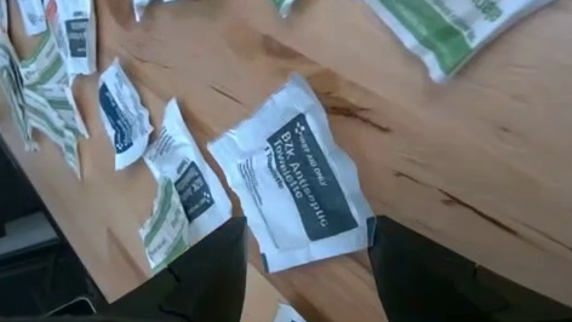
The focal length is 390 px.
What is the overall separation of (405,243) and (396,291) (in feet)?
0.037

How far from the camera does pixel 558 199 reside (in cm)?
6.9

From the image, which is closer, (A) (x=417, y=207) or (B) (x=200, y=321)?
(B) (x=200, y=321)

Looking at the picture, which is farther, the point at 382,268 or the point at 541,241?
the point at 382,268

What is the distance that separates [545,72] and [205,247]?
71 millimetres

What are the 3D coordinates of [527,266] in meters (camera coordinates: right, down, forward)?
(0.046, 0.020, 0.076)

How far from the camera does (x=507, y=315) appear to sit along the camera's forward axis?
0.057 metres

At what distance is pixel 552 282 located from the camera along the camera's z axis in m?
0.074

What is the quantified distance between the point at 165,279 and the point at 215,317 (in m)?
0.012

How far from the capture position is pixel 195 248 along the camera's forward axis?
83 millimetres

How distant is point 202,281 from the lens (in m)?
0.068

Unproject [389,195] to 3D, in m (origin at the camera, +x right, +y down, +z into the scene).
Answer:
(0.025, 0.008, 0.095)

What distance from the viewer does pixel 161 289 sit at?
0.065m

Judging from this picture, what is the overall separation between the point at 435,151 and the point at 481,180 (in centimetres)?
1.1

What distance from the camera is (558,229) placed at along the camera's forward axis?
0.231ft

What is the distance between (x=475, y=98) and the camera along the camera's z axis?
0.075m

